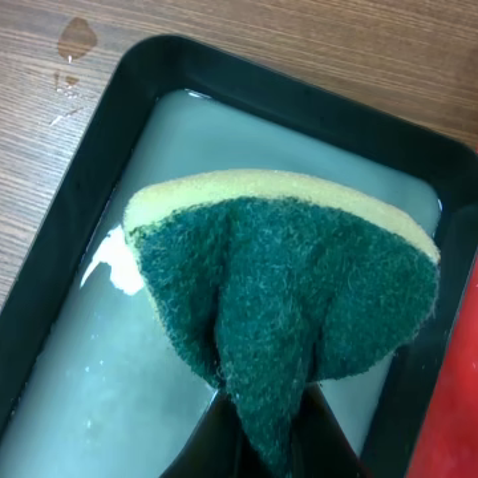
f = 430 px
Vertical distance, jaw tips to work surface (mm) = 131
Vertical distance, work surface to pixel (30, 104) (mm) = 0
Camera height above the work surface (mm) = 230
